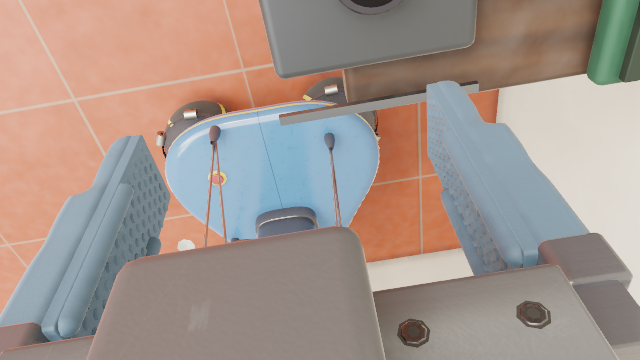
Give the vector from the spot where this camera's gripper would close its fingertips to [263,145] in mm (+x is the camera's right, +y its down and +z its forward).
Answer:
(-131, -74, 974)

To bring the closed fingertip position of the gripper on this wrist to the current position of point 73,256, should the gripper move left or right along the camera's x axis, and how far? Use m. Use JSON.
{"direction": "left", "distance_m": 0.049}

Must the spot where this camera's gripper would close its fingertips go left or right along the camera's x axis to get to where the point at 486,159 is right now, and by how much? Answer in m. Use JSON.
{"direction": "right", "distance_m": 0.051}

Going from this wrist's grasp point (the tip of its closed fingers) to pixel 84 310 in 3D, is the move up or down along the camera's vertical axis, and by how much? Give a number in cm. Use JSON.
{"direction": "down", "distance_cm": 4.1}

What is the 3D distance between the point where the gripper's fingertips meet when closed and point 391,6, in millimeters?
261

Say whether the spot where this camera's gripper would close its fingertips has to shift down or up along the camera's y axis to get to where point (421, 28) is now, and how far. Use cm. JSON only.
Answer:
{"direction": "up", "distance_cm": 13.0}

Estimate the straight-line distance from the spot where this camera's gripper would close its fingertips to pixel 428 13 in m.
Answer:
0.32

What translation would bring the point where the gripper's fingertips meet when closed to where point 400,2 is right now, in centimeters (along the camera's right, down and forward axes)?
(7.7, -13.3, 21.4)

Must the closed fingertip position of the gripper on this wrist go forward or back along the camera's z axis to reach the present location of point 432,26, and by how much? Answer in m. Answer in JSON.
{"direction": "forward", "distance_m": 0.266}

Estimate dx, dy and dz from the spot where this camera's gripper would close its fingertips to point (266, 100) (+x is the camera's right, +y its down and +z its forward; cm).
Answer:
(-15.0, -22.6, 119.7)

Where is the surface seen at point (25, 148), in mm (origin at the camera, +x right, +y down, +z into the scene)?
(-911, -97, 1397)

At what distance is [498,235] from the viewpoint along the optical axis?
94 millimetres

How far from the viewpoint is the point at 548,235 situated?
89 mm

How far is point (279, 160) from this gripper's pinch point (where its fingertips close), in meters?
1.01

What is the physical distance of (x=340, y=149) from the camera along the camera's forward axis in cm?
115.5

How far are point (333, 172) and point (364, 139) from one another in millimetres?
159

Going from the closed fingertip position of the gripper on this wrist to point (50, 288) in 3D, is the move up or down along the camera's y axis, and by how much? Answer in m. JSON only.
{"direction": "down", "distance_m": 0.037}

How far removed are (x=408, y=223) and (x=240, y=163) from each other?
800 millimetres

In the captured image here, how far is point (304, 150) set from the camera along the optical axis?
114.9 centimetres

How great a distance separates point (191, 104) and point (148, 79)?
6.60 inches
